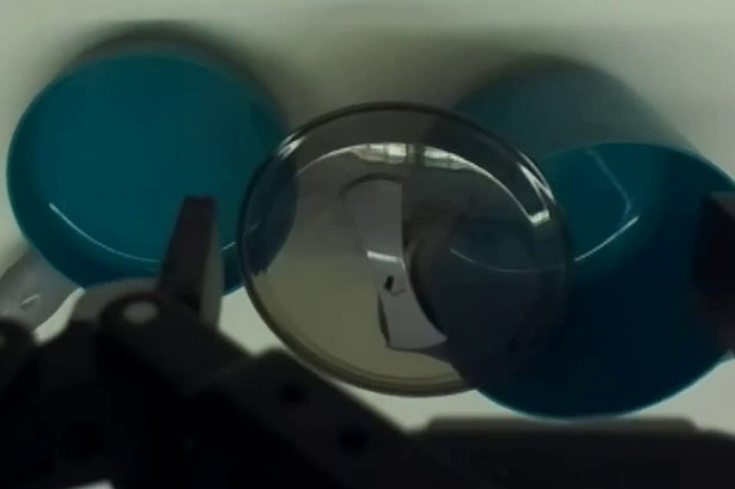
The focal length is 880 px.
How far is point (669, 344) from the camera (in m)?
0.326
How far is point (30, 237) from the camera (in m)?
0.351
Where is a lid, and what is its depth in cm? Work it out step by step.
Position in the image: (402, 236)
Edge pixels: (241, 249), (566, 249)
Span in the image = 566 - 241 = 325 px
Physical span ~ 10.9 cm
Distance = focal length * physical span / span in the image = 880 * 10.9 / 325 = 29.5 cm
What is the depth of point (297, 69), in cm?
34.9
